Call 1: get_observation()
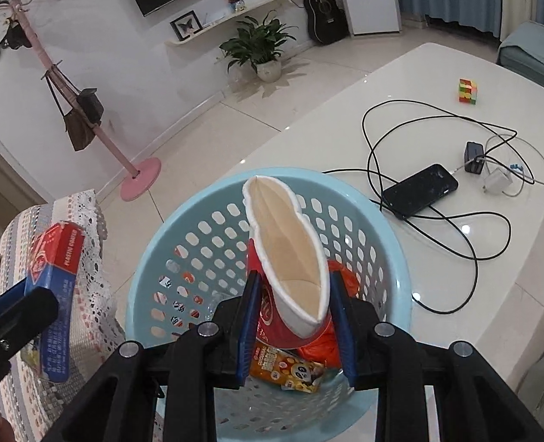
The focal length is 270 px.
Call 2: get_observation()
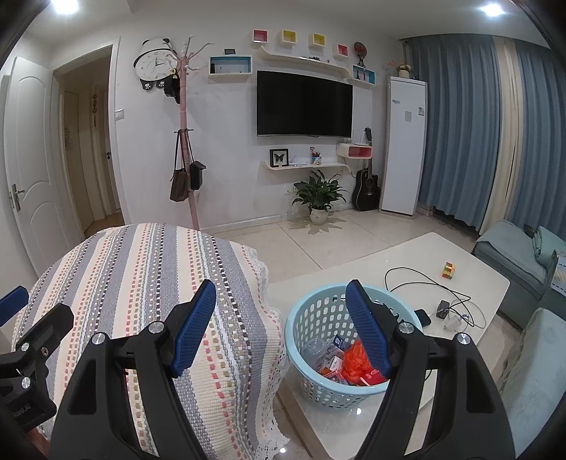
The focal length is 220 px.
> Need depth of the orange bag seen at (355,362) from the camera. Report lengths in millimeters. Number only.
400
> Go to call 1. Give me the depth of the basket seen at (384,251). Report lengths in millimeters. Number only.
183
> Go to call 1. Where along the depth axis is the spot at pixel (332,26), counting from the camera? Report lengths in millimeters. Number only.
1797
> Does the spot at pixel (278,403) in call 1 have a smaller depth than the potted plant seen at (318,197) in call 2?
yep
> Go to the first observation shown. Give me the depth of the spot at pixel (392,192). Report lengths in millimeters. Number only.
477
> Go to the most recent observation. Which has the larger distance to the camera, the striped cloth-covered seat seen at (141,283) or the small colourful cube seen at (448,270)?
small colourful cube
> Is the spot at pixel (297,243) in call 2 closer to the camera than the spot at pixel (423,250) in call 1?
nope
